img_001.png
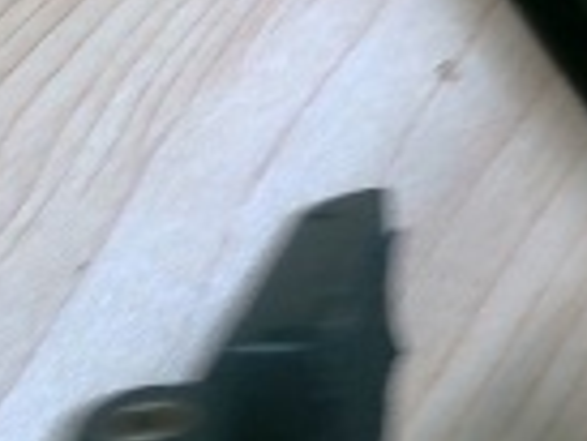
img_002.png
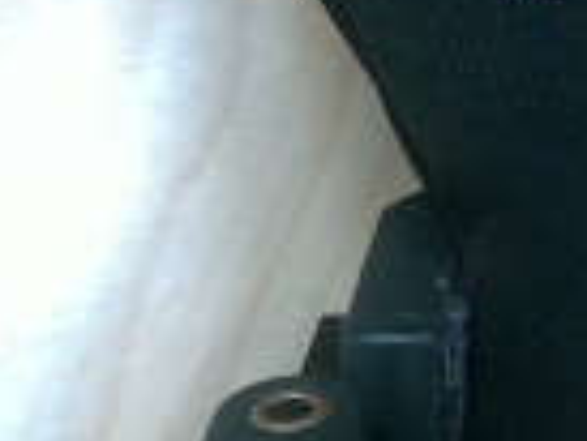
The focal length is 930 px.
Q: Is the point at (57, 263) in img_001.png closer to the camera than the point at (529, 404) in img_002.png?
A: No
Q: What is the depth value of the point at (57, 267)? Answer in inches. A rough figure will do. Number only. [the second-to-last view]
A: 6
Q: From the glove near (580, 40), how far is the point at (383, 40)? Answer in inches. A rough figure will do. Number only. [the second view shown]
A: 1
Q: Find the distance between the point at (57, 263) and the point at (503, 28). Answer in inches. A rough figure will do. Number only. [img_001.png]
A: 3
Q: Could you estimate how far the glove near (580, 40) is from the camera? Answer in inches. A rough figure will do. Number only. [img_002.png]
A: 4
